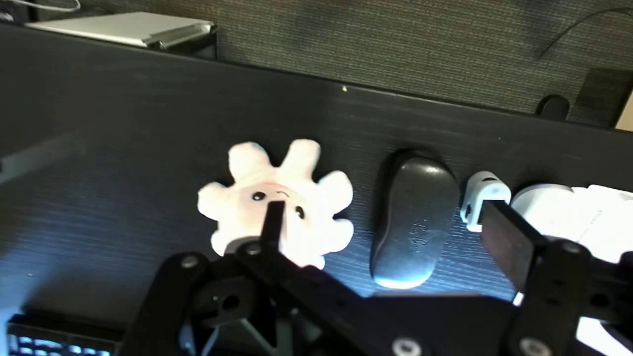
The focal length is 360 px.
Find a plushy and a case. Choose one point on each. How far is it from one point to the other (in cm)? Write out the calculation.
Plushy: at (327, 209), depth ~ 39.7 cm
Case: at (418, 217), depth ~ 39.5 cm
Gap in the image plane ~ 9.9 cm
Depth gap = 39.7 - 39.5 = 0.2 cm
Straight-line distance = sqrt(gap in the image plane**2 + depth gap**2) = sqrt(9.9**2 + 0.2**2) = 9.9 cm
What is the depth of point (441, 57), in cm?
104.5
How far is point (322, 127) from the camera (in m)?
0.383
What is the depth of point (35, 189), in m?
0.422
